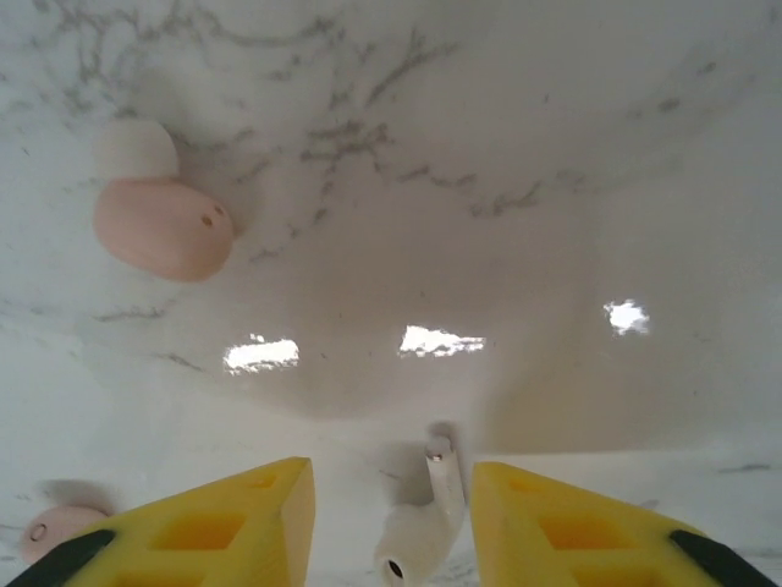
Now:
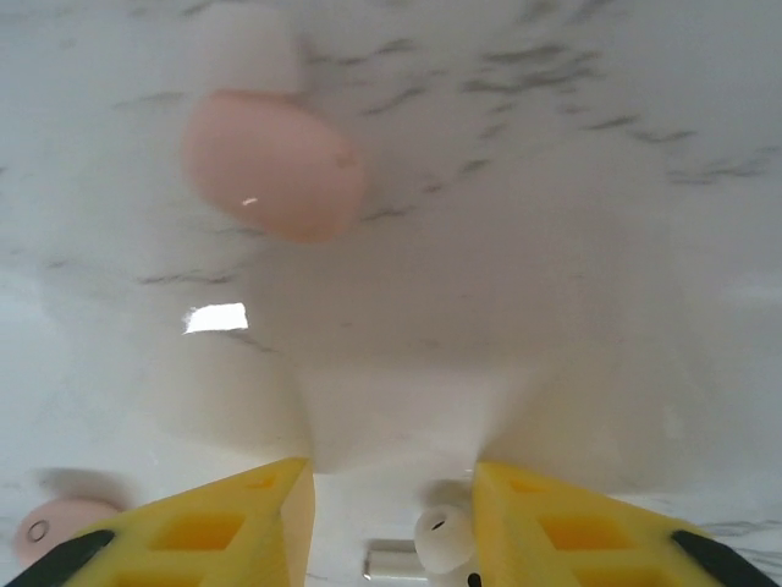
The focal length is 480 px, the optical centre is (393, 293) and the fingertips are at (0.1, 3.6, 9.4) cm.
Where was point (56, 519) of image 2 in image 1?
[55, 522]
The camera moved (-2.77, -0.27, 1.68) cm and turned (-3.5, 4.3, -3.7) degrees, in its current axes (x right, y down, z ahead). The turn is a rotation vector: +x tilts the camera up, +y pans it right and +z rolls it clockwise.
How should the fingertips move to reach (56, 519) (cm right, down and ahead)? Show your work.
In image 1: (55, 522)
Lens distortion: small
Corrected for the turn = (55, 522) rotated by (3.5, -4.3, 3.7) degrees = (-6, 475)
Disparity in x = -6 - 56 = -62 px
Pixels from centre = -6 - 393 = -399 px
Depth = (focal length × move right - pixels from centre × move ahead) / disparity = (480 × (-2.77) - (-399) × 1.68) / (-62) = (-1329.6 - (-670.32)) / (-62) = -659.28 / (-62) = 10.6 cm
Right of the camera = (x - centre x) × depth / focal length = (56 - 393) × 10.6 / 480 = -7.4 cm
Down from the camera = (y - centre y) × depth / focal length = (519 - 293) × 10.6 / 480 = 5.0 cm
Offset = (right, down, depth) - fingertips = (-7.4, 5.0, 10.6) - (0.1, 3.6, 9.4) = (-7.5, 1.4, 1.2) cm
Is that point where the fingertips would close? no
